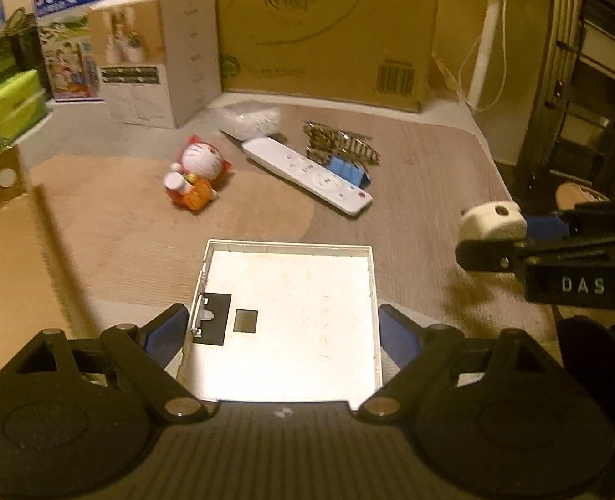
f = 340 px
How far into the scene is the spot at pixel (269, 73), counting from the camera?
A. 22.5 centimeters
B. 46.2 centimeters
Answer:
B
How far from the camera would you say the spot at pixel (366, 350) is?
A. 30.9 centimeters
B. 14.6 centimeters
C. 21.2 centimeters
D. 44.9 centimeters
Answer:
B
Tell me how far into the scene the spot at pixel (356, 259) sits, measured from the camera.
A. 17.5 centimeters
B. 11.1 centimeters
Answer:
A
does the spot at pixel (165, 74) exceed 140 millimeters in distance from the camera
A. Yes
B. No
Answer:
A
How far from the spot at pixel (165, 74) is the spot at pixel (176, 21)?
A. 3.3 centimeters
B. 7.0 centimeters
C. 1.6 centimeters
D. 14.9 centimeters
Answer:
B
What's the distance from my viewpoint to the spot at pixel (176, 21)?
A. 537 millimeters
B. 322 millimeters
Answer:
B
